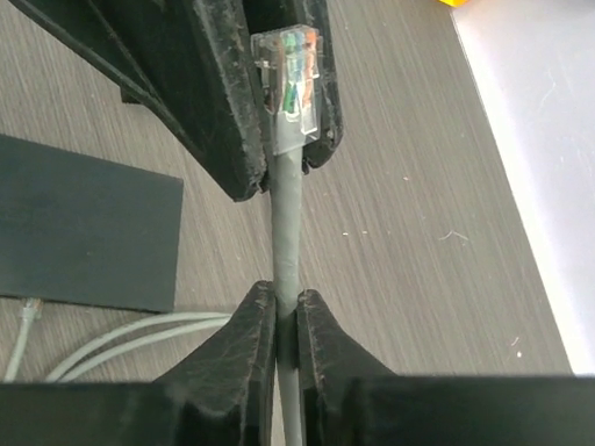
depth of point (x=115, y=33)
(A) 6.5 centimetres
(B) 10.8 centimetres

B

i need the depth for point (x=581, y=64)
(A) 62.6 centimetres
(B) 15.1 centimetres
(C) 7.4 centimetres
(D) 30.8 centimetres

A

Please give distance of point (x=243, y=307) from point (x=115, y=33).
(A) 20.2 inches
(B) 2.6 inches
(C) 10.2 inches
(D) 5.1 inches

B

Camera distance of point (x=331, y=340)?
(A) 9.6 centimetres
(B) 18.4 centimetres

A

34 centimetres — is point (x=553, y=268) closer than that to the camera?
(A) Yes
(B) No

B

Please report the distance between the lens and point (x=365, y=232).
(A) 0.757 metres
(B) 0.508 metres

B

